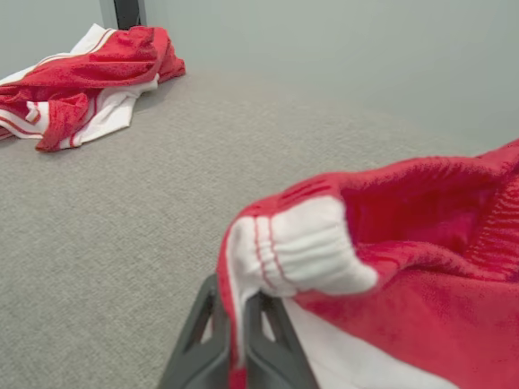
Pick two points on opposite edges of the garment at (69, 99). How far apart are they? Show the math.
Real span ≈ 19.0 cm
Edges: (0, 139), (170, 41)
Span in pixels = √((170 - 0)² + (139 - 41)²) = 196 px
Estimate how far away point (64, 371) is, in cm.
20.4
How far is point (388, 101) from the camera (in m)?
0.716
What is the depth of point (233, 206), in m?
0.285
